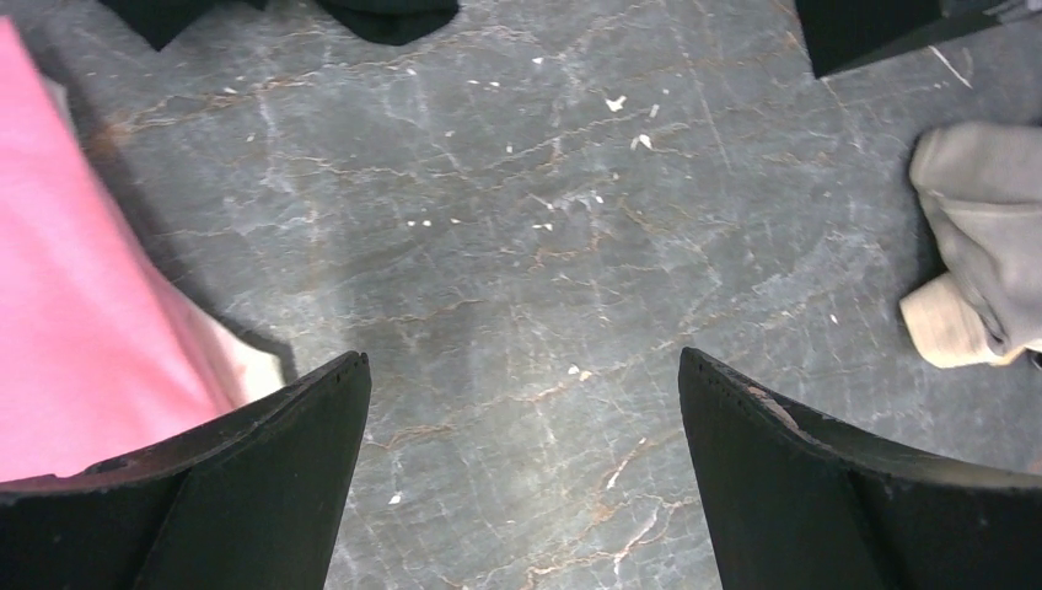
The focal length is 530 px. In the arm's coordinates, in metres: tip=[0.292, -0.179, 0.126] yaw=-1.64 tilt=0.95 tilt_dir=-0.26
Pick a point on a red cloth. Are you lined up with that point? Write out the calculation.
Red cloth: pixel (109, 386)
Where the gripper would land, going straight down: (463, 343)
Gap right in the picture ≈ -0.134 m
Gap up in the picture ≈ -0.011 m
Picture right, in the arm's axes = (cos(yaw), sin(yaw)) = (cos(-1.64), sin(-1.64)) = (-0.069, -0.998)
Picture up, in the arm's axes = (-sin(yaw), cos(yaw)) = (0.998, -0.069)
Move = gap right × picture right + gap up × picture up = -0.134 × (-0.069, -0.998) + (-0.011) × (0.998, -0.069) = (-0.002, 0.134) m
New position = tip + move = (0.292, -0.179) + (-0.002, 0.134) = (0.290, -0.045) m
Distance to move = √((-0.002)² + 0.134²) = 0.134 m
Lined up (within 0.02 m)? 0.134 ≥ 0.02, so no
